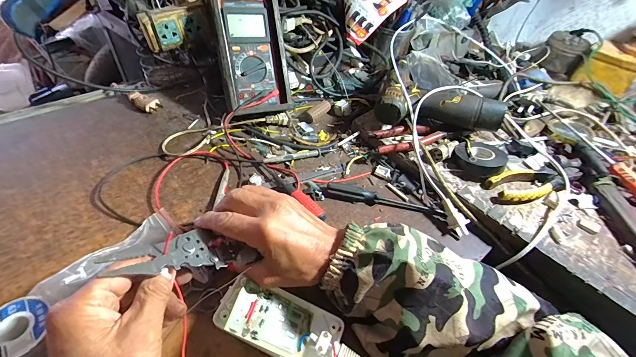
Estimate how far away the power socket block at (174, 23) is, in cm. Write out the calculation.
Edges: (142, 34), (207, 18)
Physical size ≈ 11.0 cm
Size in pixels = √((207 − 142)² + (34 − 18)²) = 67 px
Focal length ≈ 310 px
Distance = focal length × physical size ÷ size in pixels = 310 × 11.0 ÷ 67 = 50.9 cm
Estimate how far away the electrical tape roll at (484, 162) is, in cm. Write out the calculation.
Edges: (455, 160), (508, 160)
Physical size ≈ 8.4 cm
Size in pixels = 508 − 455 = 53 px
Distance = focal length × physical size ÷ size in pixels = 310 × 8.4 ÷ 53 = 49.1 cm
